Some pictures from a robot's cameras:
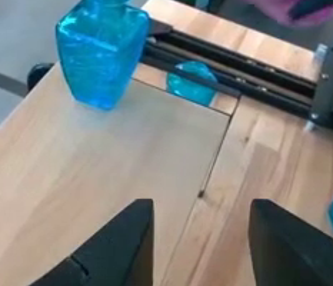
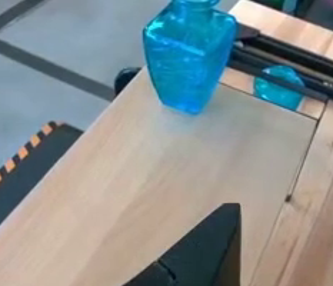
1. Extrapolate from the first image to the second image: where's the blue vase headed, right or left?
Right
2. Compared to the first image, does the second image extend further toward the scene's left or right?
Left
